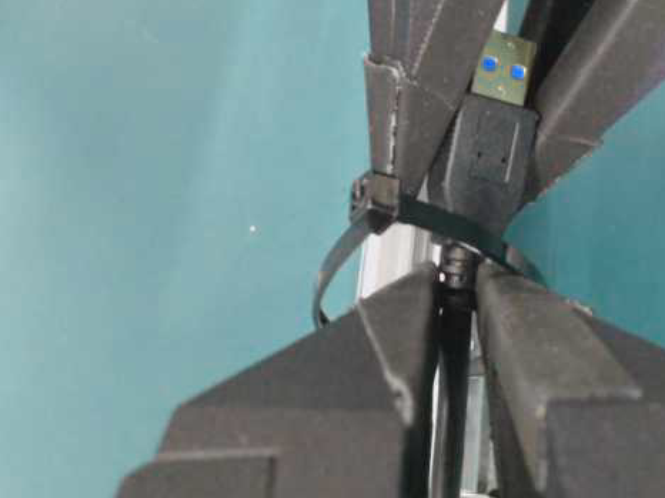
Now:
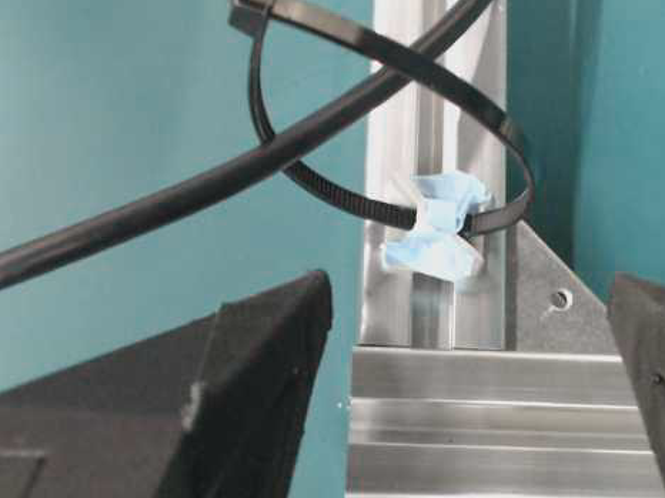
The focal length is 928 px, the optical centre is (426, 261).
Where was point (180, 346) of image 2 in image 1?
on the gripper
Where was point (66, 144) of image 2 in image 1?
[99, 216]
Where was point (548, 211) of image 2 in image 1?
hidden
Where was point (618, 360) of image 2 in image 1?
hidden
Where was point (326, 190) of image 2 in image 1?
moved
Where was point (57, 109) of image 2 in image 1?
[93, 180]
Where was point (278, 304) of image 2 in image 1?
on the gripper
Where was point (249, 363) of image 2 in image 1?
on the gripper
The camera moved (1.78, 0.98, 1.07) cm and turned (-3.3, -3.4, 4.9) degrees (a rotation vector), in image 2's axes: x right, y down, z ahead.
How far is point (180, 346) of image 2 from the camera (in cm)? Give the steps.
In image 1: it moves with the camera, so can't triangulate
Depth by eye ≈ 10.0 cm
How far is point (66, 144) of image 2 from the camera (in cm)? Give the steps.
In image 1: (99, 216)
Lens distortion: small
With the camera's turn undone = (99, 216) rotated by (3.3, 3.4, -4.9) degrees = (154, 189)
Disparity in x = 154 - 66 = 88 px
Pixels from centre = 154 - 426 = -272 px
Depth = (focal length × move right - pixels from centre × move ahead) / disparity = (928 × 1.78 - (-272) × 1.07) / 88 = (1651.84 - (-291.04)) / 88 = 1942.88 / 88 = 22.1 cm
